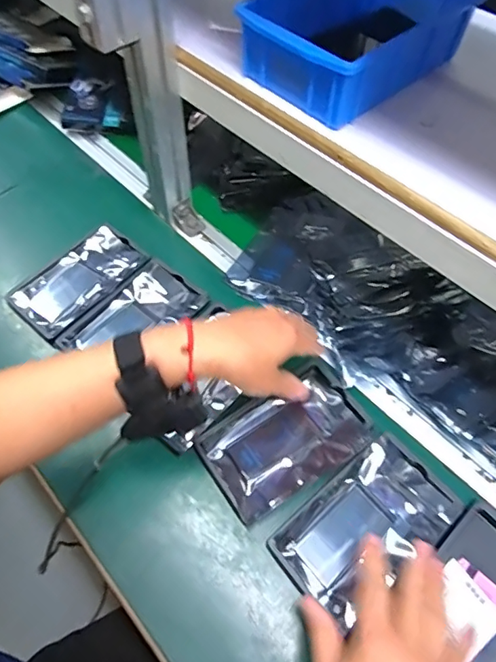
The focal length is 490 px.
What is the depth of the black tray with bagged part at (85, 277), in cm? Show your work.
Opposite edges: (25, 321), (127, 239)
Actual size ≈ 16.2 cm
Apparent size = √((127 − 25)² + (321 − 239)²) = 131 px
Depth = focal length × actual size / apparent size = 490 × 16.2 / 131 = 60.6 cm
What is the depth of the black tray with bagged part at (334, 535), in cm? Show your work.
Opposite edges: (300, 590), (424, 468)
Actual size ≈ 15.4 cm
Apparent size = √((424 − 300)² + (590 − 468)²) = 174 px
Depth = focal length × actual size / apparent size = 490 × 15.4 / 174 = 43.4 cm
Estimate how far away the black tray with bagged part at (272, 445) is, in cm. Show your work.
Opposite edges: (218, 486), (347, 401)
Actual size ≈ 15.2 cm
Apparent size = √((347 − 218)² + (486 − 401)²) = 154 px
Depth = focal length × actual size / apparent size = 490 × 15.2 / 154 = 48.4 cm
